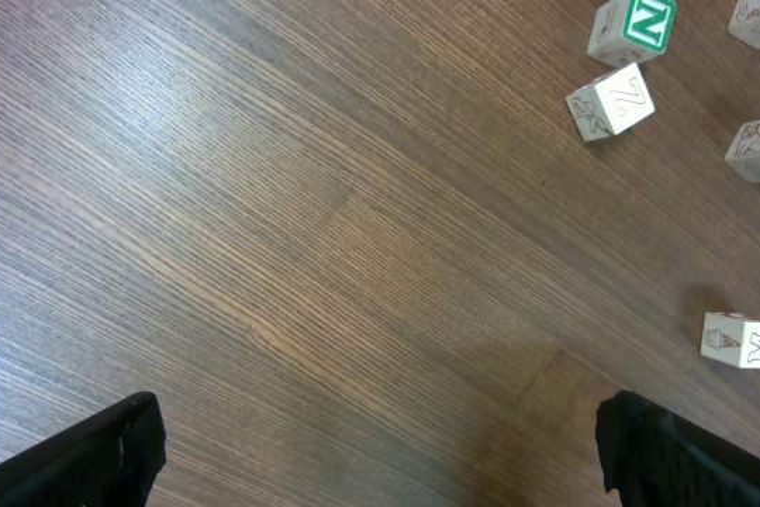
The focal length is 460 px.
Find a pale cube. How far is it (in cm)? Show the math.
Pixel: (742, 338)
Endpoints: (736, 365), (746, 315)
Span in the image = sqrt((746 - 736)^2 + (365 - 315)^2) = 51 px
Physical span: about 3.2 cm
Distance from the camera = focal length * physical span / span in the image = 460 * 3.2 / 51 = 28.9 cm
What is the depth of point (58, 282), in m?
0.228
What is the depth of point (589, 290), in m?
0.291
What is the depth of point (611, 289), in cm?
29.4
